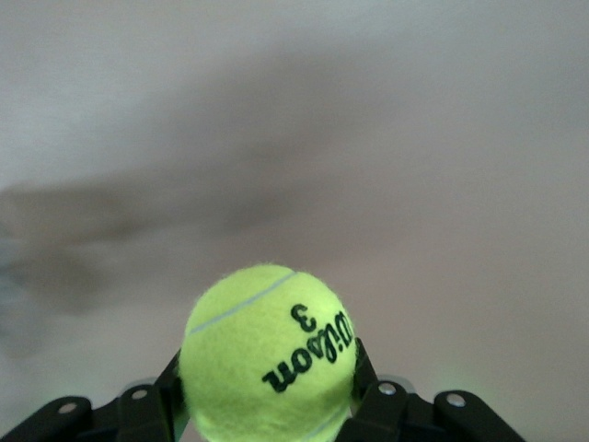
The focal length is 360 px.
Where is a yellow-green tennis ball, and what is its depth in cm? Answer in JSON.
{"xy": [267, 359], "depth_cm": 11.8}
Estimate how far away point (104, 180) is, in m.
0.438
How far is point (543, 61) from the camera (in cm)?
32.7
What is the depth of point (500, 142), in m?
0.367
